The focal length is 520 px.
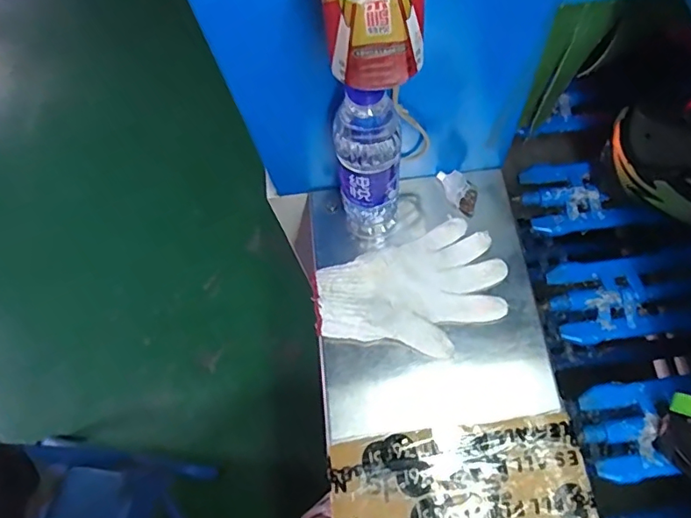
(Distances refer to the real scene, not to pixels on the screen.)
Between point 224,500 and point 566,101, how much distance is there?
43.19 inches

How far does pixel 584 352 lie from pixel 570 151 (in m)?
0.296

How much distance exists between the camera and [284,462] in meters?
1.255

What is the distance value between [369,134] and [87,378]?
115.9cm

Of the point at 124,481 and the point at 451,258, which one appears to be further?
the point at 124,481

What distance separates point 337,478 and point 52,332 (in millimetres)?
1296

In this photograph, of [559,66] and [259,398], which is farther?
[259,398]

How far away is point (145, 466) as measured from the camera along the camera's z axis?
1100 mm

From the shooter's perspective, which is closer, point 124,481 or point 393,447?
point 393,447

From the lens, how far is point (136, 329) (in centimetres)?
134.4

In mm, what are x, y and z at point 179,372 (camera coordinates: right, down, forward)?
(-402, 276, 1326)

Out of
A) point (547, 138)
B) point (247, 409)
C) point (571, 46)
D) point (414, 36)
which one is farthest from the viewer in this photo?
point (247, 409)

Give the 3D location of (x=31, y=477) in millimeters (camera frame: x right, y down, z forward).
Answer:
(-415, 288, 741)

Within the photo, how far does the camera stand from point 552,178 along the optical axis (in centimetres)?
64.4

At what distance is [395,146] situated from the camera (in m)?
0.490

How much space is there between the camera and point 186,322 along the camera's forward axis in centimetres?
132.8

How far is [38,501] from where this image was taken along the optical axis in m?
0.731

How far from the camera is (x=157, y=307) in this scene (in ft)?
4.401

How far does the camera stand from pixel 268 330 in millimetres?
1338

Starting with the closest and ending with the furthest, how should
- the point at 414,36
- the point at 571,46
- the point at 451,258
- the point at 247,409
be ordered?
the point at 414,36 < the point at 571,46 < the point at 451,258 < the point at 247,409

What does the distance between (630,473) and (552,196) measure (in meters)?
0.313

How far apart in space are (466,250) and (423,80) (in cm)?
20.1

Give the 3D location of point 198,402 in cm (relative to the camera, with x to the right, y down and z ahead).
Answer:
(-35.3, 34.7, 131.7)
